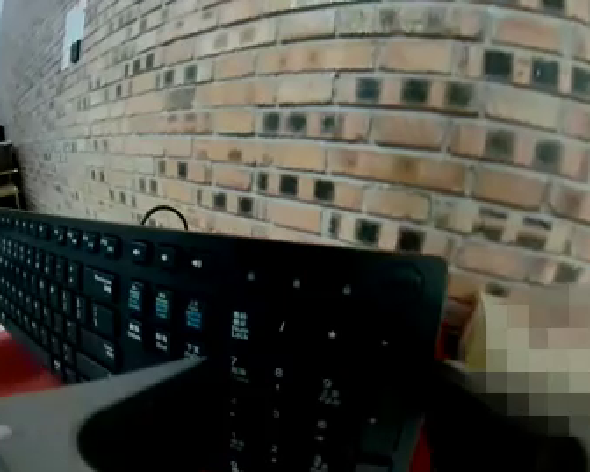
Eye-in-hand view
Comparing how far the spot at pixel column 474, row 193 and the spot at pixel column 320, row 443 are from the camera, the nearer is the spot at pixel column 320, row 443.
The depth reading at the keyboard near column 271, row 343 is 10 centimeters.
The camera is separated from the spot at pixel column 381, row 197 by 44 centimeters.
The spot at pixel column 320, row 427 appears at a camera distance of 9 centimeters.
